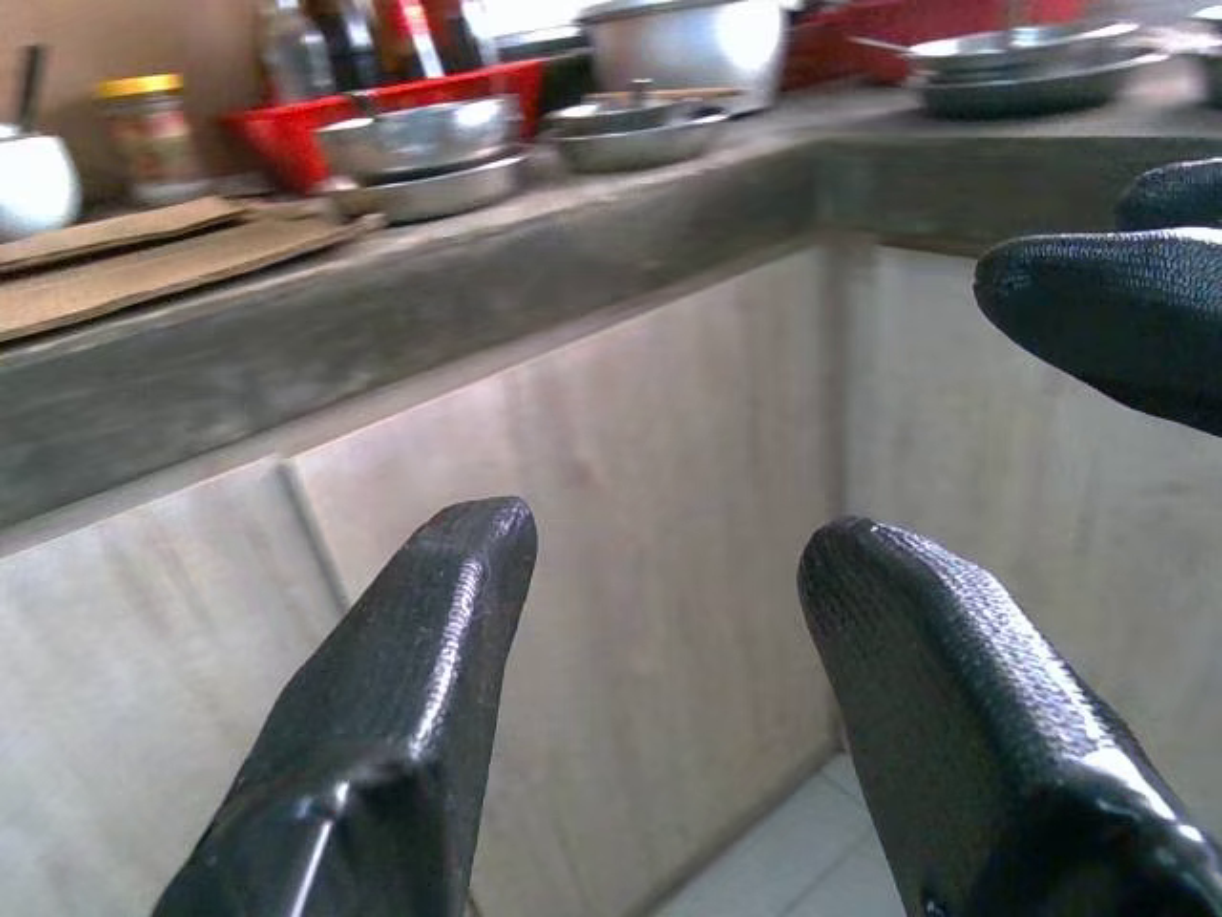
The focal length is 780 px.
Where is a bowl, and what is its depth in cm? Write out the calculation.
Location: (451, 134)
Opposite edges: (325, 157), (521, 122)
Size in pixels = sqrt((521 - 325)^2 + (157 - 122)^2) = 199 px
True size ≈ 13.9 cm
Distance = focal length * true size / size in pixels = 780 * 13.9 / 199 = 54.5 cm
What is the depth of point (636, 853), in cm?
80.5
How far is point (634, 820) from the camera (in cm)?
78.1
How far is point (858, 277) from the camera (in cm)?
68.0
